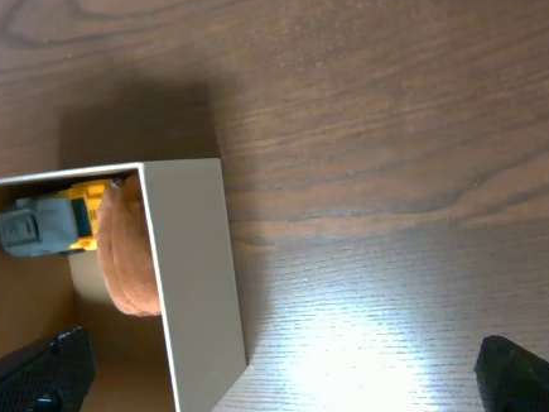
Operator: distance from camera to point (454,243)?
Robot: Depth: 28.8 cm.
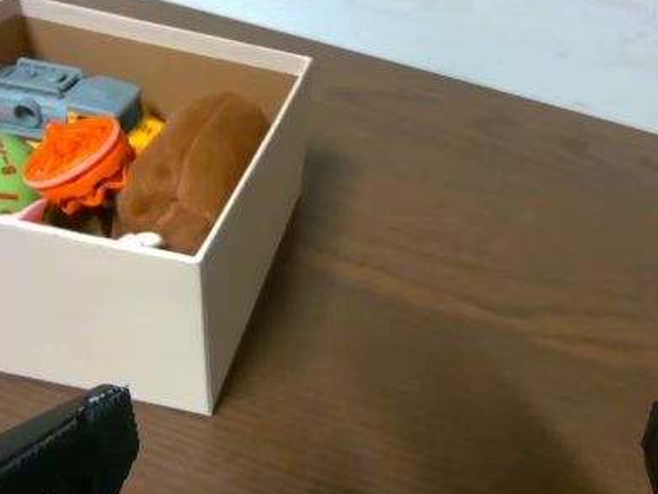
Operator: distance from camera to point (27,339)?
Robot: Depth: 24.1 cm.
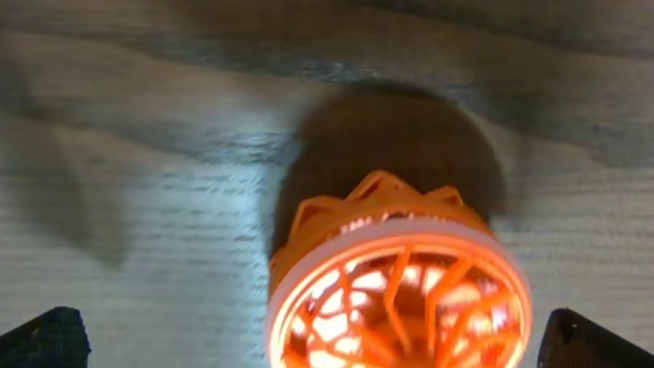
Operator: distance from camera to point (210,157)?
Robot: Depth: 9.9 cm.
